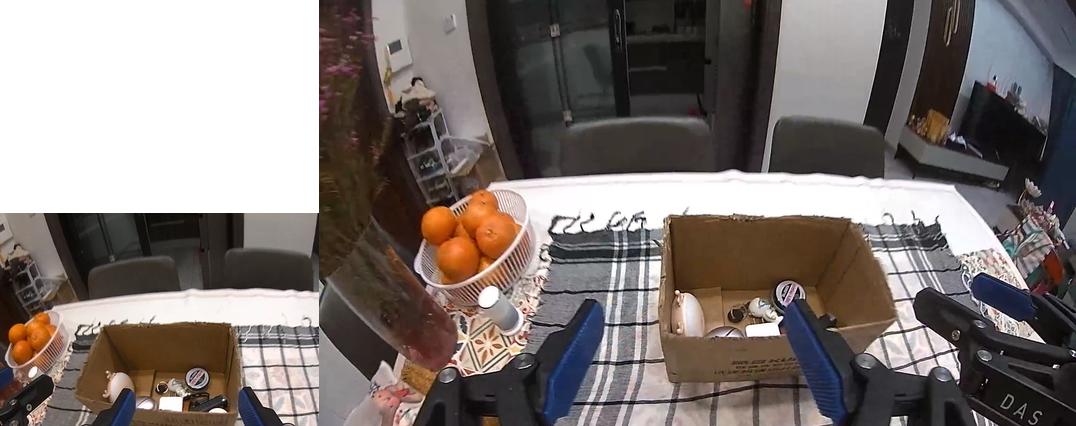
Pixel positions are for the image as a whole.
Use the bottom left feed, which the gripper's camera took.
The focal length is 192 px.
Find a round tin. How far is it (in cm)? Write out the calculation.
Location: (197, 377)
Edges: (185, 379), (209, 379)
Size in pixels = 209 - 185 = 24 px
Real size ≈ 4.8 cm
Depth = focal length · real size / size in pixels = 192 · 4.8 / 24 = 38.4 cm
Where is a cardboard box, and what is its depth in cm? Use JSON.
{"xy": [183, 421], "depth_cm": 23.3}
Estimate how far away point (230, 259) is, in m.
0.630
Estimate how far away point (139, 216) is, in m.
1.207
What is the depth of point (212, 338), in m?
0.323
